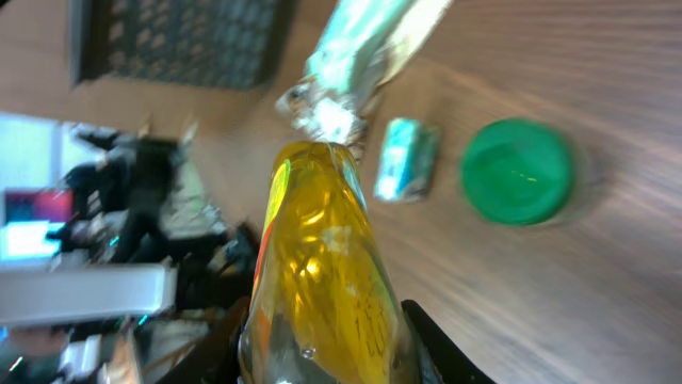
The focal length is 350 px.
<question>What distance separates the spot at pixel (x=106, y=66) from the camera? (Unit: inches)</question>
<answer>18.1 in.</answer>
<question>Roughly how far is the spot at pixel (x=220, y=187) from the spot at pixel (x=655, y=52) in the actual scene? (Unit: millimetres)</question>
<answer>Approximately 723 mm.</answer>
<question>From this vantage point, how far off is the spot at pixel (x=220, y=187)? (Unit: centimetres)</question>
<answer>I'd estimate 76.6 cm.</answer>
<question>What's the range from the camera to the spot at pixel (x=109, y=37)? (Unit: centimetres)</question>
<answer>Approximately 44.1 cm.</answer>
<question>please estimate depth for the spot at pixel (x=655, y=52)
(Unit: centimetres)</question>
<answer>Close to 22.1 cm.</answer>
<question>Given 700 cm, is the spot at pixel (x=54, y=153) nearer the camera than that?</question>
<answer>Yes.</answer>
